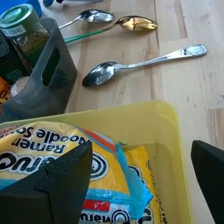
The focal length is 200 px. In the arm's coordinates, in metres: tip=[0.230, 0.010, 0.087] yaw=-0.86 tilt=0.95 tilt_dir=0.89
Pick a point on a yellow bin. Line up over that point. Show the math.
Yellow bin: pixel (169, 125)
Going straight down, the gripper lands at: (161, 191)
Offset right in the image ≈ 0.016 m
Offset up in the image ≈ 0.049 m
Image right, in the arm's axes = (cos(yaw), sin(yaw)) = (cos(-0.86), sin(-0.86)) = (0.652, -0.758)
Image up, in the arm's axes = (-sin(yaw), cos(yaw)) = (0.758, 0.652)
Move = offset right × image right + offset up × image up = 0.016 × (0.652, -0.758) + 0.049 × (0.758, 0.652) = (0.048, 0.020) m
New position = tip + move = (0.230, 0.010) + (0.048, 0.020) = (0.278, 0.030) m
Length of the move = √(0.048² + 0.020²) = 0.052 m
Lined up to begin with (within 0.02 m)? 0.052 ≥ 0.02, so no
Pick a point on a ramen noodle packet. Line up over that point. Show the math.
Ramen noodle packet: pixel (30, 164)
Going straight down, the gripper lands at: (161, 191)
Offset right in the image ≈ -0.074 m
Offset up in the image ≈ -0.001 m
Image right, in the arm's axes = (cos(yaw), sin(yaw)) = (cos(-0.86), sin(-0.86)) = (0.652, -0.758)
Image up, in the arm's axes = (-sin(yaw), cos(yaw)) = (0.758, 0.652)
Move = offset right × image right + offset up × image up = -0.074 × (0.652, -0.758) + (-0.001) × (0.758, 0.652) = (-0.049, 0.055) m
New position = tip + move = (0.230, 0.010) + (-0.049, 0.055) = (0.181, 0.065) m
Length of the move = √((-0.049)² + 0.055²) = 0.074 m
Lined up to begin with (within 0.02 m)? 0.074 ≥ 0.02, so no
